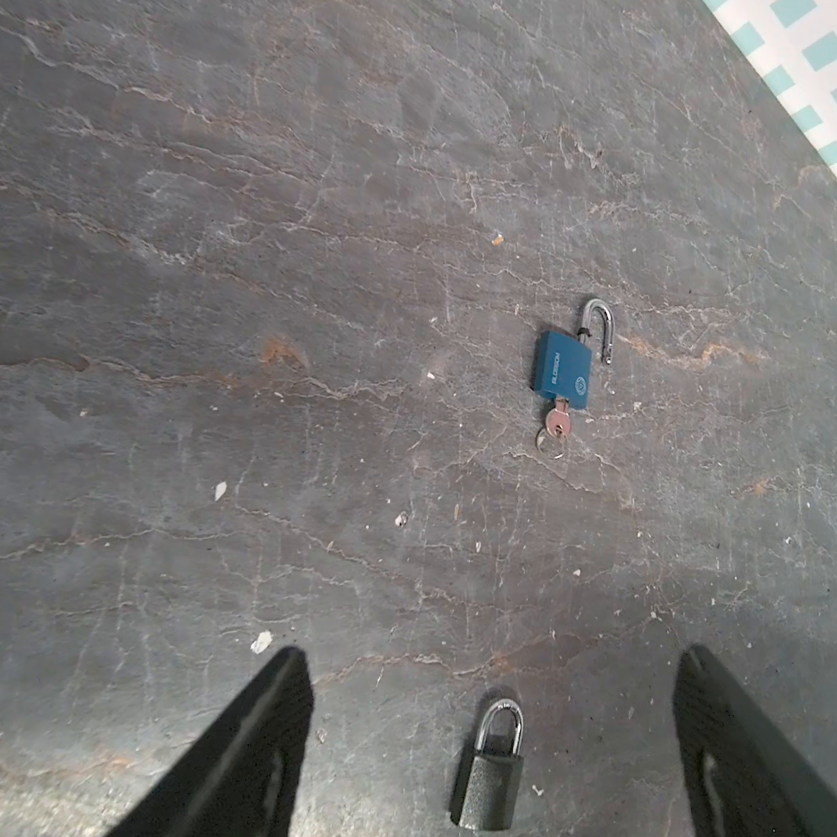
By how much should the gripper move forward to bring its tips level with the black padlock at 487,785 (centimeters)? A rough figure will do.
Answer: Roughly 8 centimeters.
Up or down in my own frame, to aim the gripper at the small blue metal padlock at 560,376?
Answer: Down.
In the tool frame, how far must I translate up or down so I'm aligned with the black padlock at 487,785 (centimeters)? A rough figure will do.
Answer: 18 centimeters down.
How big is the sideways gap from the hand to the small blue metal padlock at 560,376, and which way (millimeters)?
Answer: 45 millimeters right.
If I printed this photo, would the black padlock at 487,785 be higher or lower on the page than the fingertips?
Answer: Lower.
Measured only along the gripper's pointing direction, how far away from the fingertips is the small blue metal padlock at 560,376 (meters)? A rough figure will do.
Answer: Roughly 0.21 meters.
